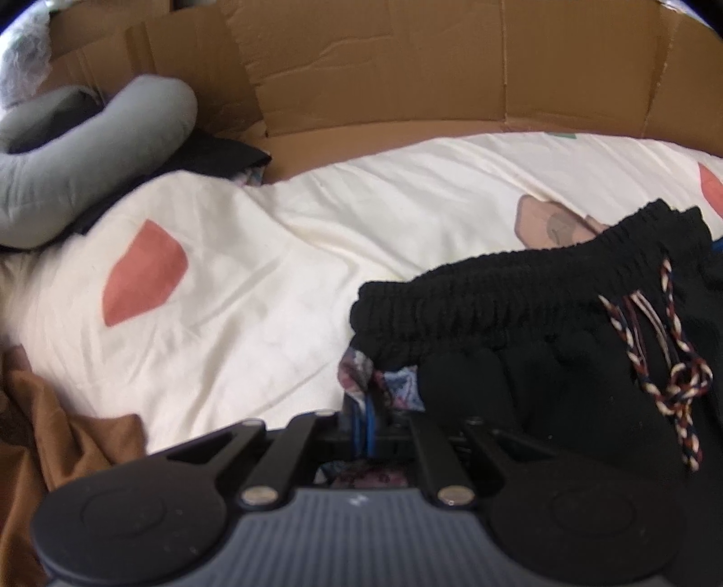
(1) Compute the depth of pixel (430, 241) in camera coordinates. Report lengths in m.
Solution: 0.199 meters
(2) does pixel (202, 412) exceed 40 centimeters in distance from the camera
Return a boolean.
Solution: false
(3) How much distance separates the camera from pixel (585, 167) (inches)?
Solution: 8.8 inches
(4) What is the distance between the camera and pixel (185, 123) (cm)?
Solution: 23.5 centimeters
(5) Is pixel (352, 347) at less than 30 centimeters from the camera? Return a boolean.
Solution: true
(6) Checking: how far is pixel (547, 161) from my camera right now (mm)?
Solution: 231 millimeters
